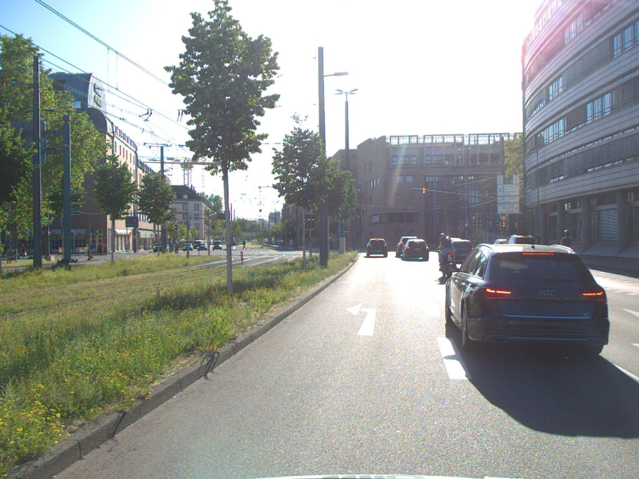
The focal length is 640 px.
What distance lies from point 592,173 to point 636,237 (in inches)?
224

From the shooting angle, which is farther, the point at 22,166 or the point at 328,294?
the point at 22,166

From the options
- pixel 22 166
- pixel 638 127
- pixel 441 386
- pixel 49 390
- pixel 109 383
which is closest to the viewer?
pixel 109 383

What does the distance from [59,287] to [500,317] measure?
1941cm

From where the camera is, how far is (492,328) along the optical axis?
25.5ft

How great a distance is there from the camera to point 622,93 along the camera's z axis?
1570 inches

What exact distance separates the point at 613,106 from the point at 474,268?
36311 millimetres

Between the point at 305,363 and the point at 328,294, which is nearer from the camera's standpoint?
the point at 305,363

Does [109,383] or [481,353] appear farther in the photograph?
[481,353]

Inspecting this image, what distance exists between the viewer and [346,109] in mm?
58231

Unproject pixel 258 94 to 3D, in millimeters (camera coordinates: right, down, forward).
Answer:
(-1302, -2966, 13845)

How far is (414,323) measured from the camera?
11824 millimetres

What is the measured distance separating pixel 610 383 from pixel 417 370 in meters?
2.12

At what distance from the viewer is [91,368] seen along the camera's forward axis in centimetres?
631

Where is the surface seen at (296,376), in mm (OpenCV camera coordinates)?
(-266, 1489, 7362)

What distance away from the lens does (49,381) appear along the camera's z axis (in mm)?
6575

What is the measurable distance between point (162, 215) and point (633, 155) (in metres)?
32.4

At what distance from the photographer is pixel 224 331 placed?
872 centimetres

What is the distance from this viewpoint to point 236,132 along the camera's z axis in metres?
13.4

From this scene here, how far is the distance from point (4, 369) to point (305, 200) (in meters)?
18.8

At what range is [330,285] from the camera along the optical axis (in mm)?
20321

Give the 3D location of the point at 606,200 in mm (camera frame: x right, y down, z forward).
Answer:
(20151, -2595, 44755)

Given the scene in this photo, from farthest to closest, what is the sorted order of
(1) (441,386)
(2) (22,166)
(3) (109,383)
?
(2) (22,166)
(1) (441,386)
(3) (109,383)
